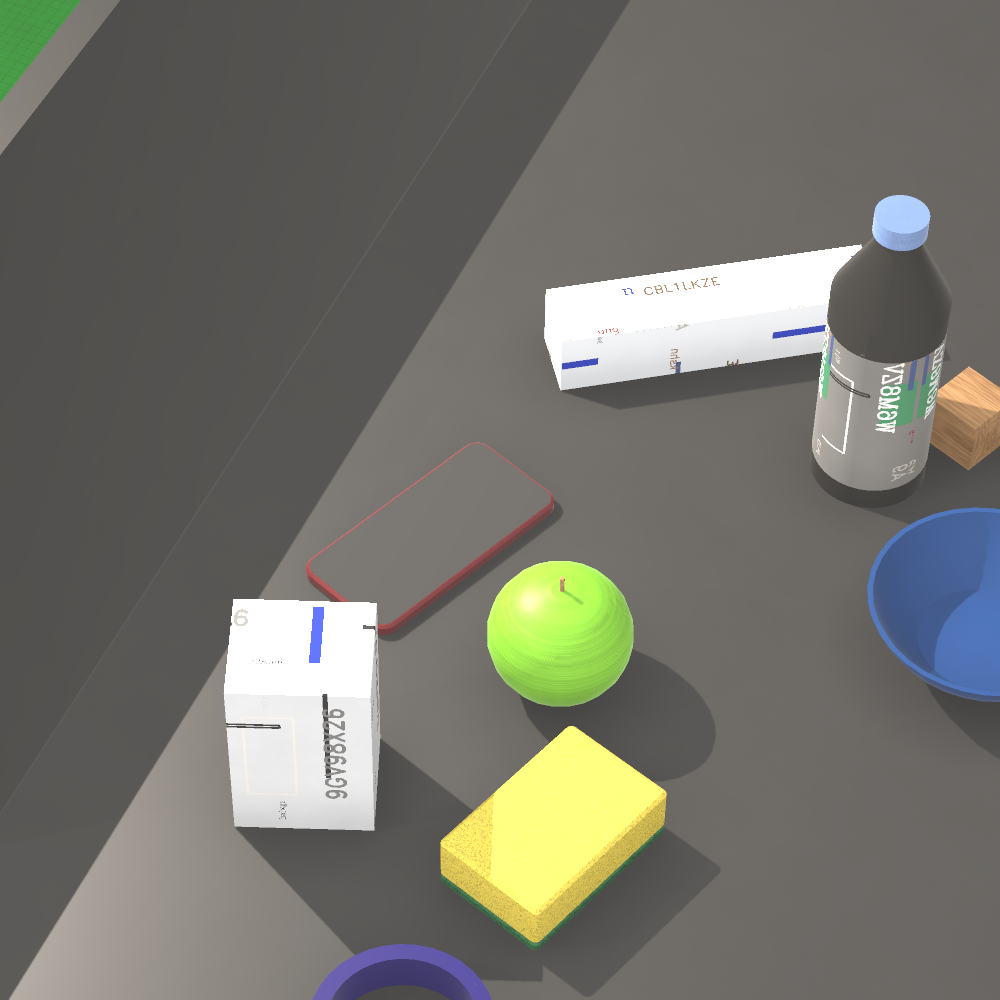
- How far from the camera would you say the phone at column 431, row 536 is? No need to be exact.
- approx. 1.9 metres
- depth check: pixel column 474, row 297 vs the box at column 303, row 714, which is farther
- pixel column 474, row 297
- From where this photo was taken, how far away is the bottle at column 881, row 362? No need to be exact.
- approx. 1.9 metres
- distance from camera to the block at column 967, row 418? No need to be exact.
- approx. 1.9 metres
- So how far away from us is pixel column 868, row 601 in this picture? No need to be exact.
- approx. 1.8 metres
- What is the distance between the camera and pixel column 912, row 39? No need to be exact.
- approx. 2.2 metres
